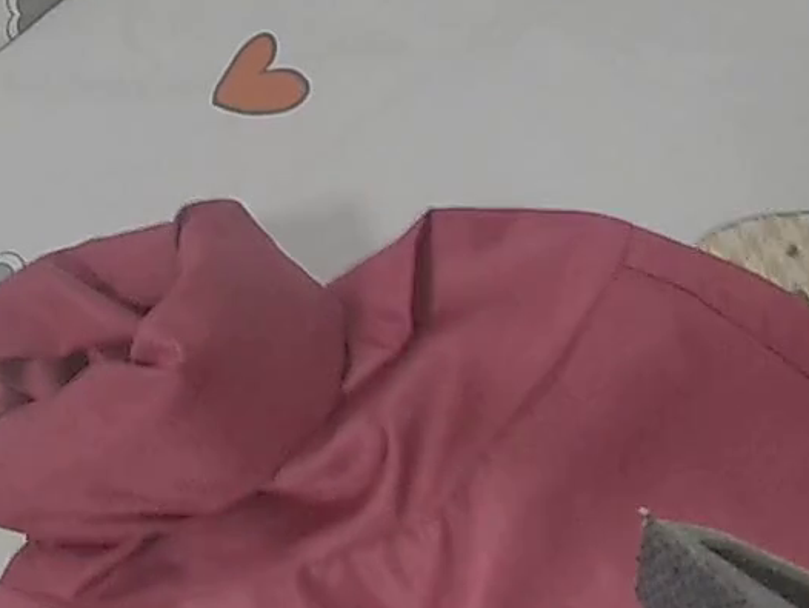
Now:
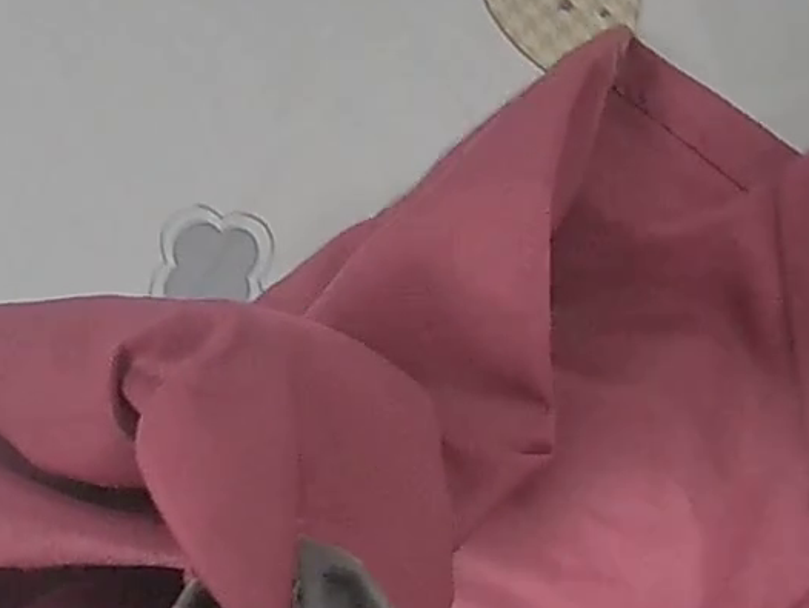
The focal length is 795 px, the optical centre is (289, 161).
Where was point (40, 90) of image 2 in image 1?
hidden
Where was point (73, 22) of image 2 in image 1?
hidden
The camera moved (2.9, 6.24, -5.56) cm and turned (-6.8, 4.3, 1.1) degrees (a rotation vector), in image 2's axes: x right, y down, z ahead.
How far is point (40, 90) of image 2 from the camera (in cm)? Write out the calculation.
Same point in image 1: hidden, so can't triangulate
Estimated depth ≈ 32.8 cm
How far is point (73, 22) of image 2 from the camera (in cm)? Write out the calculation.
Same point in image 1: hidden, so can't triangulate
Estimated depth ≈ 33.6 cm
